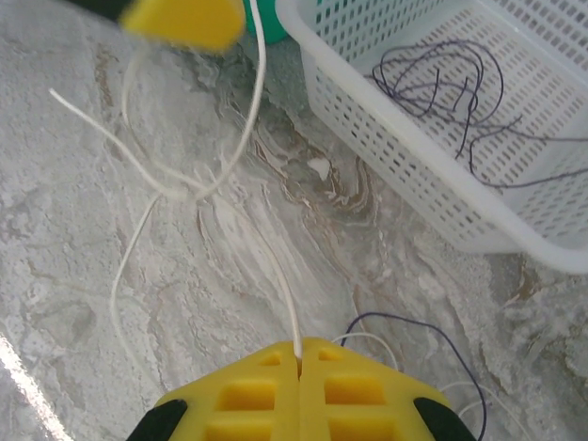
How far away does point (520,163) sit from the point where this was shot (inches)? Roughly is fine. Spell it out.
Fourteen inches.
Which one is more distant from the lens: point (100,120) or point (255,430)?
Point (100,120).
What's the camera's distance to the knot at (185,193) (inches)? Roughly is fine. Spell it out.
Eleven inches.
